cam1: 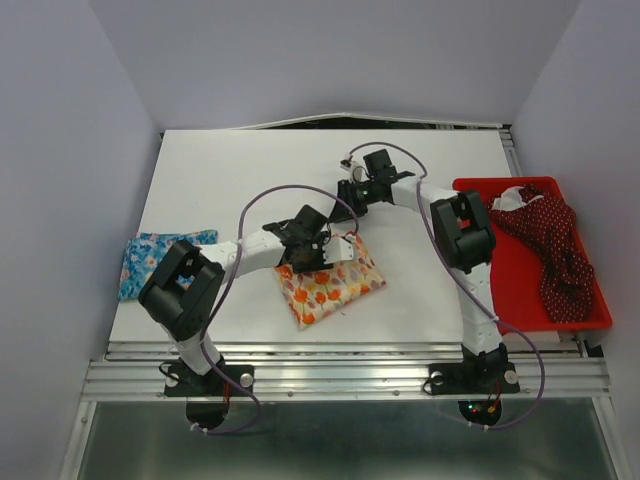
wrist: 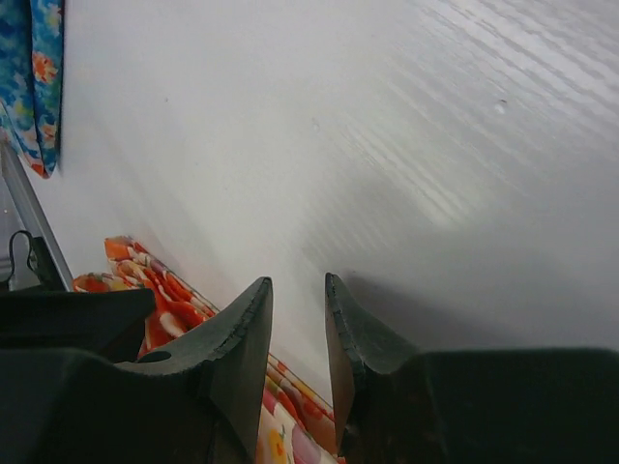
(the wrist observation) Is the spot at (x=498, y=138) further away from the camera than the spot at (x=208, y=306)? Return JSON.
{"answer": false}

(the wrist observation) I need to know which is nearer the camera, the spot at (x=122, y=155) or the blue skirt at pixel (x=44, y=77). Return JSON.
{"answer": "spot at (x=122, y=155)"}

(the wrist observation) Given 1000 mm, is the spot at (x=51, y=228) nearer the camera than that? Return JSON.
{"answer": true}

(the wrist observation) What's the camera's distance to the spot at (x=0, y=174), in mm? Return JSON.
{"answer_mm": 631}

